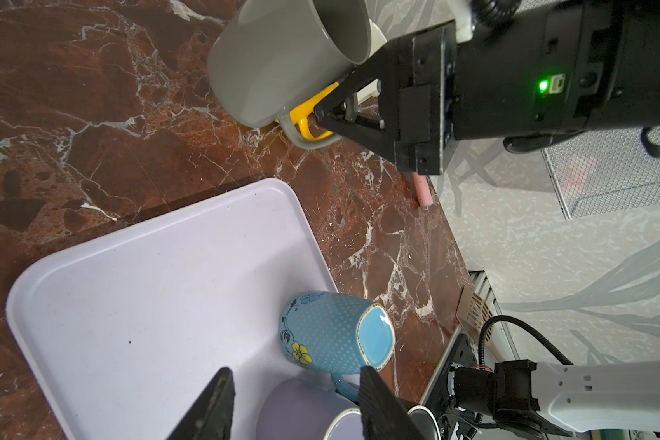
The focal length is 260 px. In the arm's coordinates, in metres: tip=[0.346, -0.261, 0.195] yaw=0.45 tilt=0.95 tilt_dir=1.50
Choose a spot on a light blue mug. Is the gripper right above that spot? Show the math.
Light blue mug: at (336, 329)
Spot straight below the gripper: (179, 348)
Offset right in the image ≈ 0.113 m
Offset up in the image ≈ 0.014 m
Image right, in the arm's axes = (cos(yaw), sin(yaw)) = (cos(0.45), sin(0.45)) = (0.900, 0.435)
Image up, in the arm's axes = (-sin(yaw), cos(yaw)) = (-0.435, 0.900)
Move = offset right * image right + offset up * image up = 0.113 * (0.900, 0.435) + 0.014 * (-0.435, 0.900) = (0.096, 0.062) m
New position = tip + move = (0.346, -0.261) + (0.096, 0.062) = (0.442, -0.199) m
Distance to move = sqrt(0.096^2 + 0.062^2) = 0.114 m
Lined up (within 0.02 m)? 0.114 >= 0.02, so no
